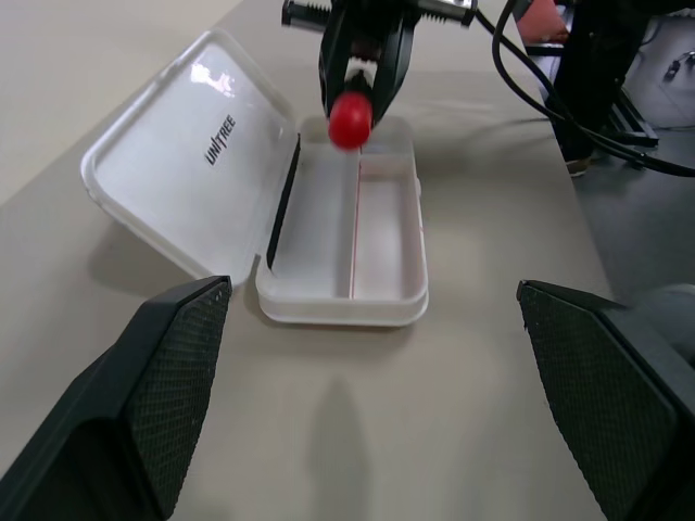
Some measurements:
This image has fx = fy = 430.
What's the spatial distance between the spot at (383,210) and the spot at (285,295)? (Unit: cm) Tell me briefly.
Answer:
Around 9 centimeters, point to point.
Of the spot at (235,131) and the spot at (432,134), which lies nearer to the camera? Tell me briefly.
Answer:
I'd say the spot at (235,131).
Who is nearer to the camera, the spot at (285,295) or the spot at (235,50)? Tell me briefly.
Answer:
Closer: the spot at (285,295)
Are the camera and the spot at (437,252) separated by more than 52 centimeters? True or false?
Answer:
False
